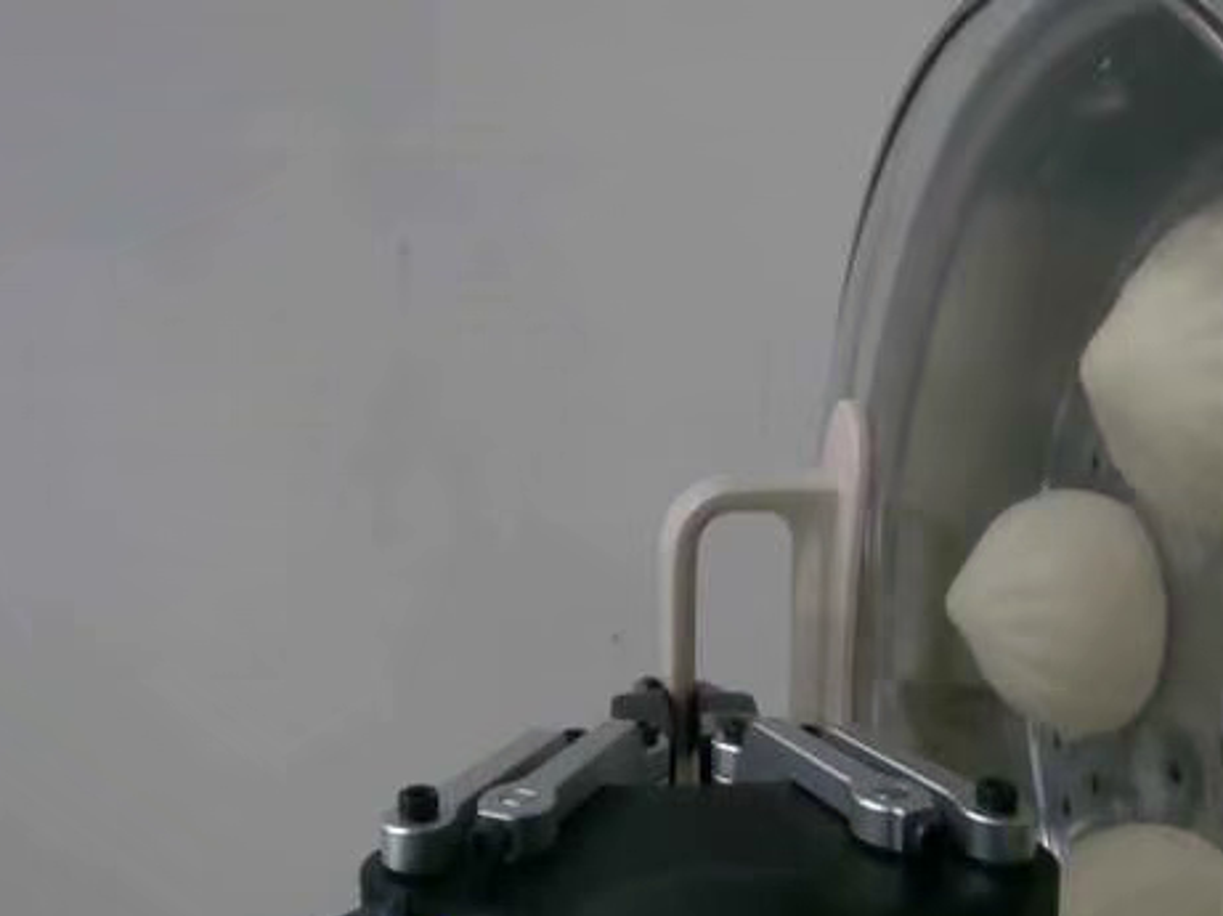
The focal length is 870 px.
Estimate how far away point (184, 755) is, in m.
0.55
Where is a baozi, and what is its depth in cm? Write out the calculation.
Pixel: (1054, 601)
Edge pixels: (1011, 507), (1129, 721)
Apparent size = sqrt((1129 - 1011)^2 + (721 - 507)^2) = 244 px
True size ≈ 7.4 cm
Distance from the camera = focal length * true size / apparent size = 870 * 7.4 / 244 = 26.4 cm
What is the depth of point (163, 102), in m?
0.51
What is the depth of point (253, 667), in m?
0.54
